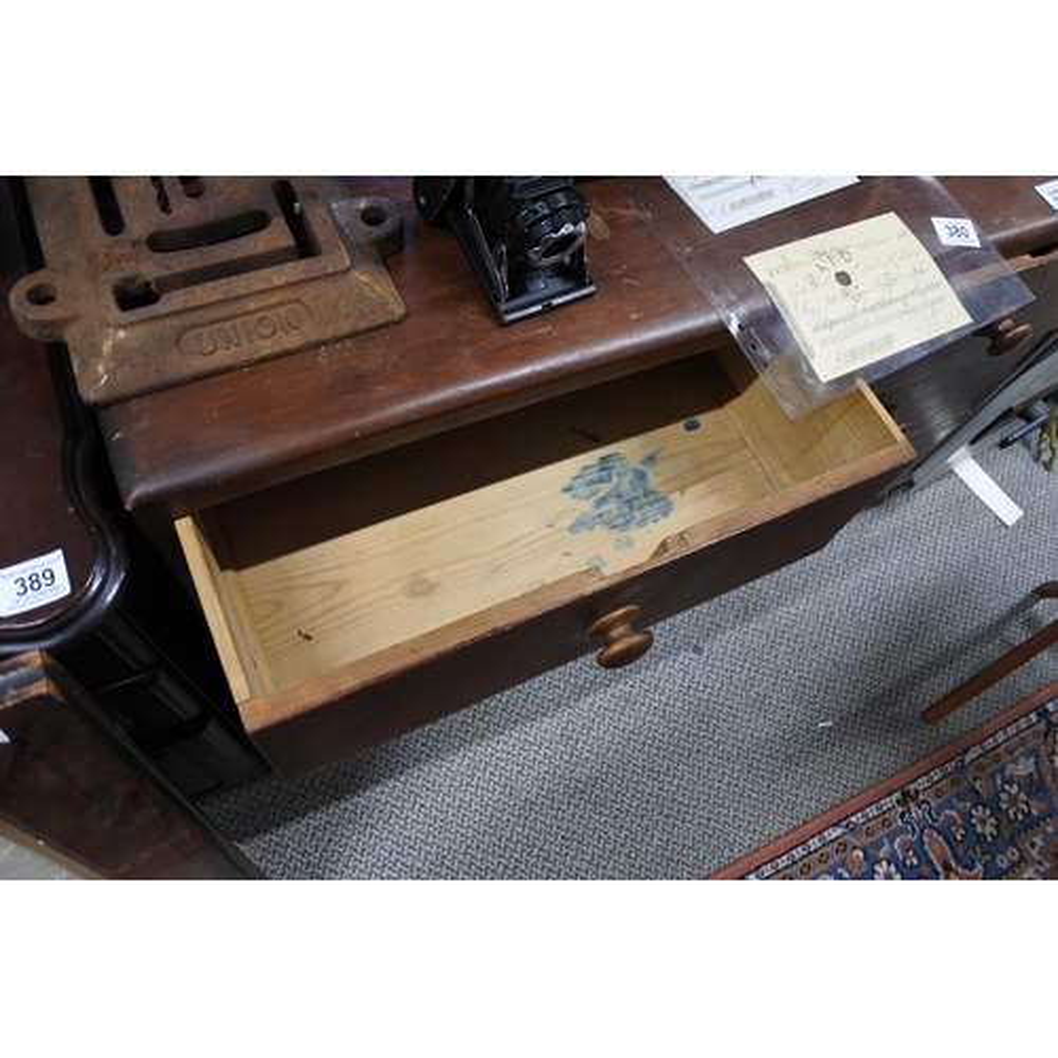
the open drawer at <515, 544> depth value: 79.4 centimeters
